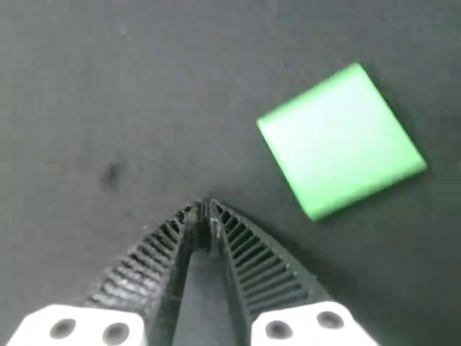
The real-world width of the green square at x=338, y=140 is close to 4.2 centimeters.
